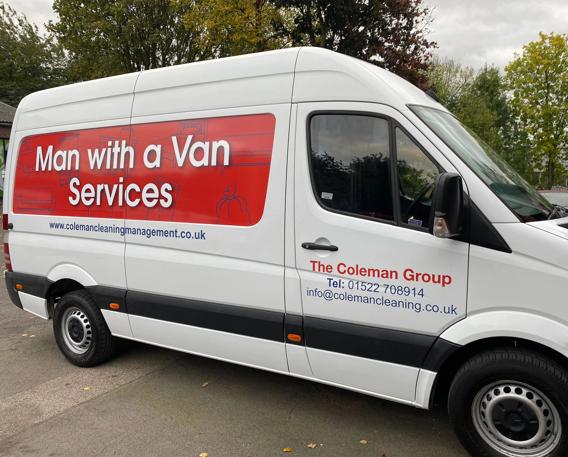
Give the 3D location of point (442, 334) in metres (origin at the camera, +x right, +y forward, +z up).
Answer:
(0.95, 2.75, -0.63)

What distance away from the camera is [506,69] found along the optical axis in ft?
80.7

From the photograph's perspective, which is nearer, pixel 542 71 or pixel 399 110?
pixel 399 110

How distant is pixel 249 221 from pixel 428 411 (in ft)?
6.60

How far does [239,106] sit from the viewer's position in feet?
11.1

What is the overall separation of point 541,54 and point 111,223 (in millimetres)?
25654

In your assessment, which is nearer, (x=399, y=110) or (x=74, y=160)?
(x=399, y=110)

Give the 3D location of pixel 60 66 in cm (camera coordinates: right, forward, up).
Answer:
(-1839, 3806, 1331)

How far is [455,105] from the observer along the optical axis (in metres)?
29.7

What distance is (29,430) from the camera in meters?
3.36

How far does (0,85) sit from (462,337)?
135 ft

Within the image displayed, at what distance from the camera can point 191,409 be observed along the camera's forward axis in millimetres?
3643

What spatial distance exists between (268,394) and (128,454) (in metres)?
1.21

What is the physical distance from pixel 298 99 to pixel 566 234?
71.8 inches

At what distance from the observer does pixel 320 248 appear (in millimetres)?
3027

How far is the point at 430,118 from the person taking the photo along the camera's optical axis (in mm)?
2918

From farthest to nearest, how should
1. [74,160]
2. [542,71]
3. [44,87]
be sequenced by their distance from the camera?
[44,87] → [542,71] → [74,160]

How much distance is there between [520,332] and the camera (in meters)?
2.51

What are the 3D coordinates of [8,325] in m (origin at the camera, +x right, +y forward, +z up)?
(-3.47, 5.81, -1.23)

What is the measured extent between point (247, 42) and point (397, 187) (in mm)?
17942

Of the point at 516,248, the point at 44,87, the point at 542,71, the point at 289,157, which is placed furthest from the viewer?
the point at 44,87

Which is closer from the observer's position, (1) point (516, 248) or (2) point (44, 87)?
(1) point (516, 248)

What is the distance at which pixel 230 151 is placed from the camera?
11.1ft
